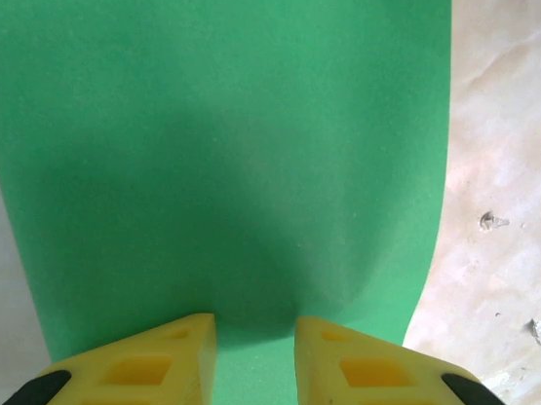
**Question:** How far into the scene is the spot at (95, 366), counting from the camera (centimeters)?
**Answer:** 6.5 centimeters

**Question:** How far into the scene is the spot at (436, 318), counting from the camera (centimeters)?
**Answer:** 12.6 centimeters

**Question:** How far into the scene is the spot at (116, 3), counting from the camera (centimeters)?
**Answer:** 7.1 centimeters

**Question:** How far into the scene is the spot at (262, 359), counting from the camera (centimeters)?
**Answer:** 10.5 centimeters

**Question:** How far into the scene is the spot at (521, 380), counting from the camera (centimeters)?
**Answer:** 15.2 centimeters

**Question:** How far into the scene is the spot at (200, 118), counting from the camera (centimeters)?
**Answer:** 8.2 centimeters

